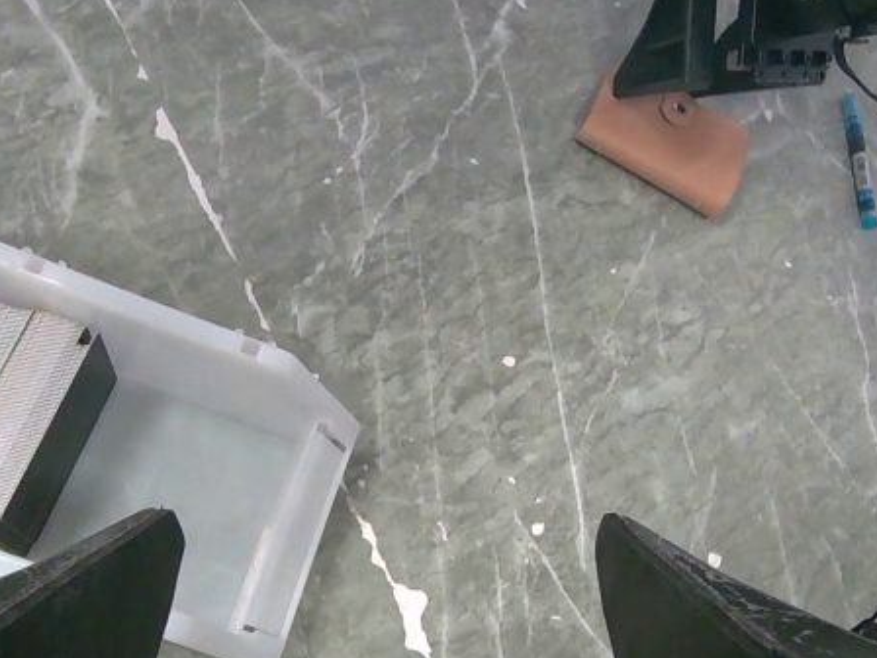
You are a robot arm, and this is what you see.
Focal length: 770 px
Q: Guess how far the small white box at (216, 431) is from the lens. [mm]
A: 374
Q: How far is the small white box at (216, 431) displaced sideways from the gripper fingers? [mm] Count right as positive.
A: -101
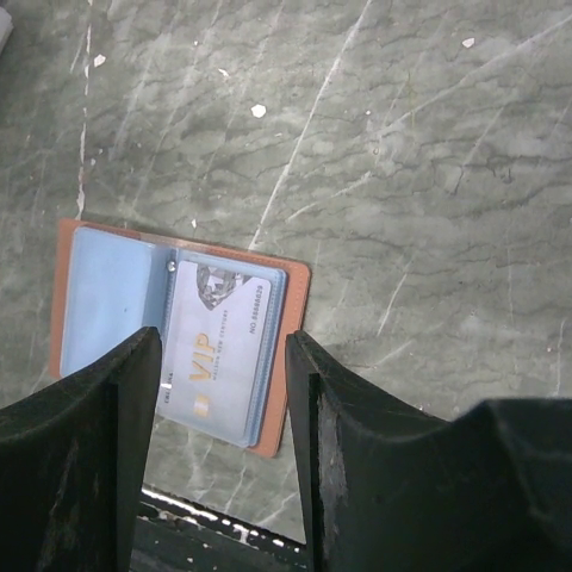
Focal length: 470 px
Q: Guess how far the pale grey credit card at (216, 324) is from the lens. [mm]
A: 245
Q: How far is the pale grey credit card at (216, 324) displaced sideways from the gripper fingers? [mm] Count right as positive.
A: -10
